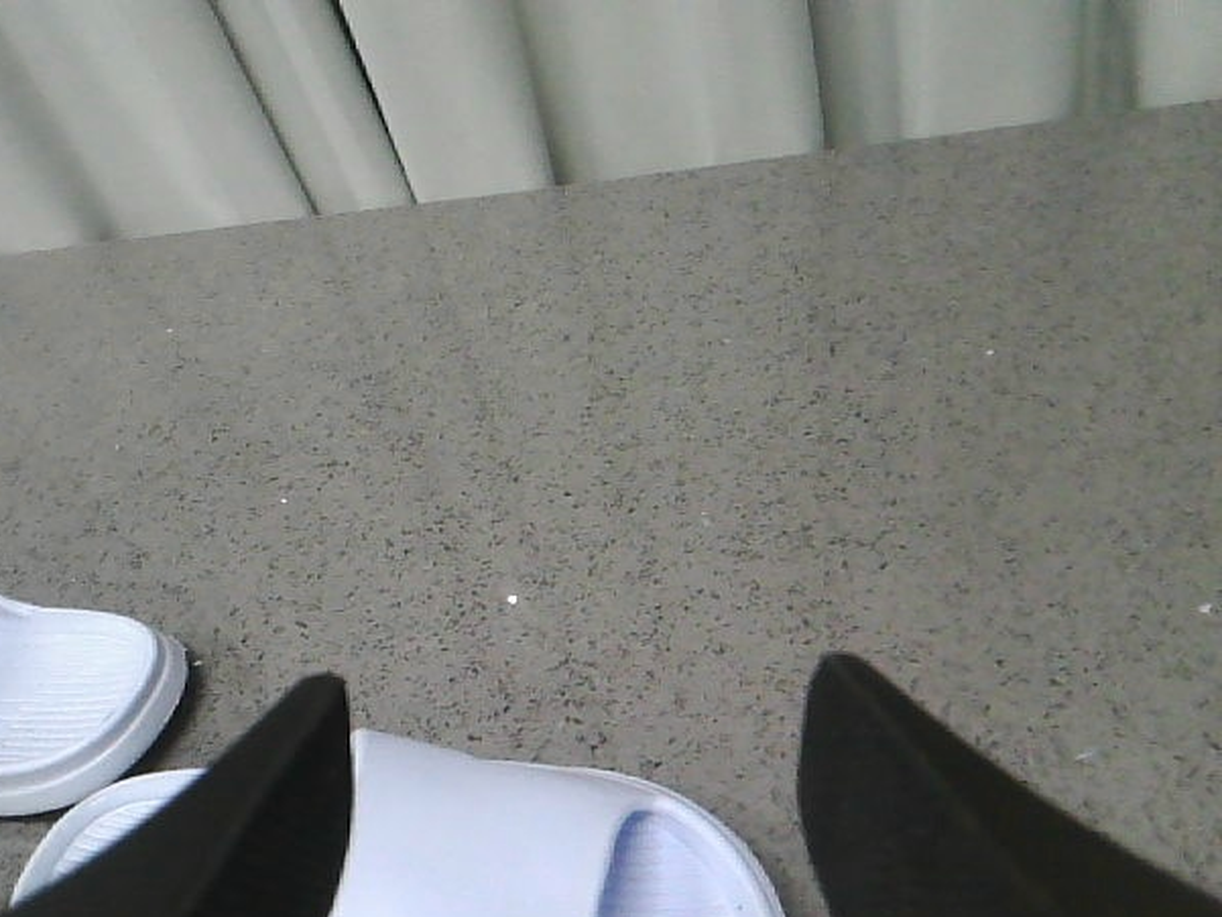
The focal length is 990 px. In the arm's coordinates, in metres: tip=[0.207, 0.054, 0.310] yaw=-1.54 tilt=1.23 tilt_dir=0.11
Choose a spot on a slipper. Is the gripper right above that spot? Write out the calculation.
Slipper: at (45, 702)
Spot straight below the gripper: below the image
Error right in the image ~ -0.250 m
Error up in the image ~ 0.173 m
Image right, in the arm's axes = (cos(yaw), sin(yaw)) = (cos(-1.54), sin(-1.54)) = (0.031, -1.000)
Image up, in the arm's axes = (-sin(yaw), cos(yaw)) = (1.000, 0.031)
Move = error right * image right + error up * image up = -0.250 * (0.031, -1.000) + 0.173 * (1.000, 0.031) = (0.165, 0.255) m
Goal = tip + move = (0.207, 0.054) + (0.165, 0.255) = (0.372, 0.309) m
Length of the move = sqrt(0.165**2 + 0.255**2) = 0.304 m
Lined up (within 0.02 m)? 0.304 >= 0.02, so no
